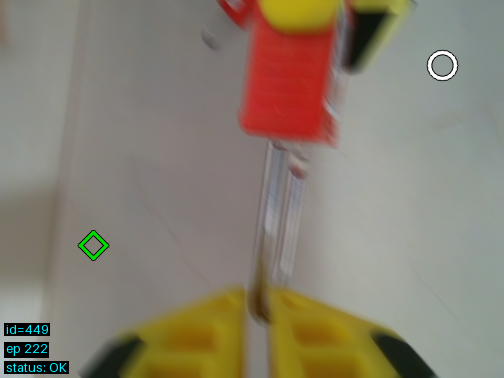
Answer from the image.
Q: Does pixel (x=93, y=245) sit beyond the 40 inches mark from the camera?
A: no
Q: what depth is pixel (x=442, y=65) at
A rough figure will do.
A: roughly 9 inches
